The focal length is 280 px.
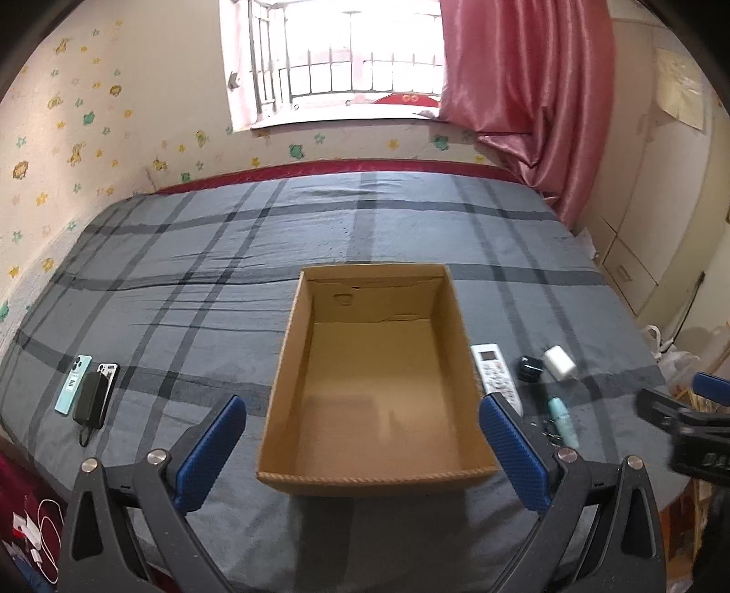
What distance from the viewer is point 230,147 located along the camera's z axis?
115.6 centimetres

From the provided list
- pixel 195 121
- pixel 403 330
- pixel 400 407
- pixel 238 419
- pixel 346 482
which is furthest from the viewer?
pixel 195 121

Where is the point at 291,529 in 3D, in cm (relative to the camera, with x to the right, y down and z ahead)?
(-8.0, 25.0, 25.2)

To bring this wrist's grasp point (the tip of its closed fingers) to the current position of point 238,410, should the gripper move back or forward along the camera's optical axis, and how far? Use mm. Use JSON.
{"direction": "back", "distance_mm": 26}

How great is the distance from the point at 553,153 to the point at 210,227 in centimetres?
141.1

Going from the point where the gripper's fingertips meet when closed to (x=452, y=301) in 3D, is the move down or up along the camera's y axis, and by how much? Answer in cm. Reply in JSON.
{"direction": "up", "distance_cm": 5.4}

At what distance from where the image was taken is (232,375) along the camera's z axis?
41.9 centimetres

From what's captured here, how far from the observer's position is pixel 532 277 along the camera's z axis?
54.7 cm

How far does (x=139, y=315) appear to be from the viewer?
1.681ft

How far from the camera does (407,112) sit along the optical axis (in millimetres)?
1114

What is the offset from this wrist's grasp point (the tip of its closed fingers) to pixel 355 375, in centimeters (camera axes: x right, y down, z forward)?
(-0.7, 5.4, 28.4)

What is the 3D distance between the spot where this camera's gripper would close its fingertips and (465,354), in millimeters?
218

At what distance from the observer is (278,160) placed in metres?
1.23

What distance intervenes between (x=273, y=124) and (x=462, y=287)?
3.869ft

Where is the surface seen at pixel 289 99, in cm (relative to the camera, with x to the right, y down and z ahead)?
(-46.5, -143.7, 142.3)

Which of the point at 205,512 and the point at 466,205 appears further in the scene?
the point at 466,205

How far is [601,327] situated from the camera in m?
0.43

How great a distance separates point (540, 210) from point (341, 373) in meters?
0.84

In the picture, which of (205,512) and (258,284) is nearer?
(205,512)

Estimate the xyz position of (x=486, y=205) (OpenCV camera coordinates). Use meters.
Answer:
(0.397, -0.348, 0.773)

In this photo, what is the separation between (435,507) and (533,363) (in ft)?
0.83

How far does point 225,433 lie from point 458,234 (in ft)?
2.29

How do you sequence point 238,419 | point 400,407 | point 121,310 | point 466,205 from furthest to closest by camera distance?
1. point 466,205
2. point 121,310
3. point 400,407
4. point 238,419

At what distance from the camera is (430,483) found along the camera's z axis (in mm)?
210

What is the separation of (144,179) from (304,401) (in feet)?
5.71

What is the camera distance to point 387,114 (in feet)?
3.49
